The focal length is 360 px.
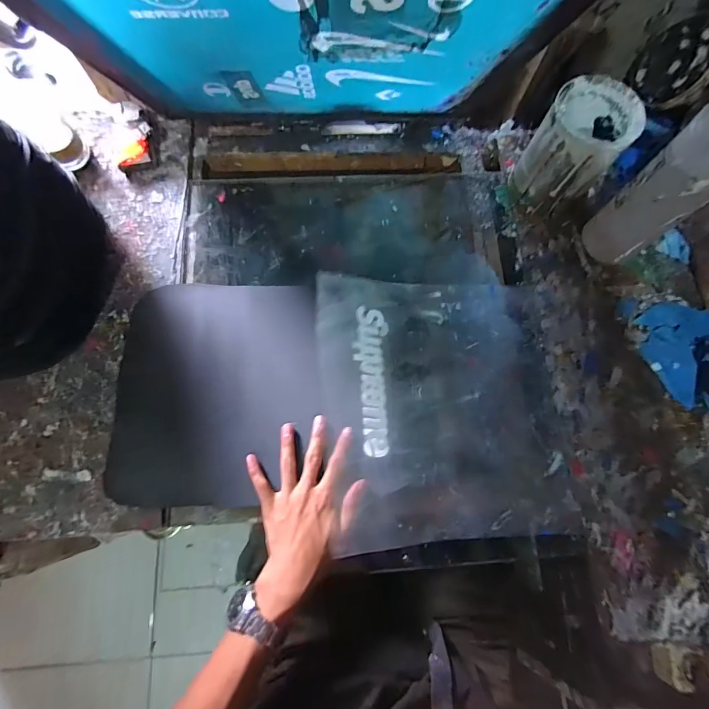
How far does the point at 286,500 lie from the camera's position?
1.405ft

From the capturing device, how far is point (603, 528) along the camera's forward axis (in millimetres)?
438

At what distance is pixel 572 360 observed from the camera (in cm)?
50.3

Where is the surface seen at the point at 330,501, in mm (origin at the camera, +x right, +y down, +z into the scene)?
(-28, 173, 426)

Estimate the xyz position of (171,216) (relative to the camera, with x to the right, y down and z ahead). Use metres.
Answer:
(-0.275, -0.208, 0.546)

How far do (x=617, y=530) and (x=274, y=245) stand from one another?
0.584 m

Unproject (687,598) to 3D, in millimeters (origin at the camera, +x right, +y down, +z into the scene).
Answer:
(377, 276, 411)

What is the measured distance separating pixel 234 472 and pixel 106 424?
0.581 feet

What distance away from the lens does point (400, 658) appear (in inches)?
17.38

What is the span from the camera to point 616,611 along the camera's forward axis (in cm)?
41.1

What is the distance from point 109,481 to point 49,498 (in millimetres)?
70

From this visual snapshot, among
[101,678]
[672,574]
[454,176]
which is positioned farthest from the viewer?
[101,678]

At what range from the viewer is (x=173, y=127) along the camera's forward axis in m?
0.583

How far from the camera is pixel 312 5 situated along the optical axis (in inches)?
11.04

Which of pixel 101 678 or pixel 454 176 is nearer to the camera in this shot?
pixel 454 176

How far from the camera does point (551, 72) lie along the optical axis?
645mm

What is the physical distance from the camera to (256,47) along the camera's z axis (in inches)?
13.73

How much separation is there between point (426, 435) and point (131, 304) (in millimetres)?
442

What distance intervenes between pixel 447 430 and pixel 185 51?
0.500m

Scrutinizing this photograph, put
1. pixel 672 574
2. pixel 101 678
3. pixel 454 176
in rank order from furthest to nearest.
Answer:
pixel 101 678 → pixel 454 176 → pixel 672 574

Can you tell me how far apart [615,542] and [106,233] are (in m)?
0.797

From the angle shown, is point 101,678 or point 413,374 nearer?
point 413,374
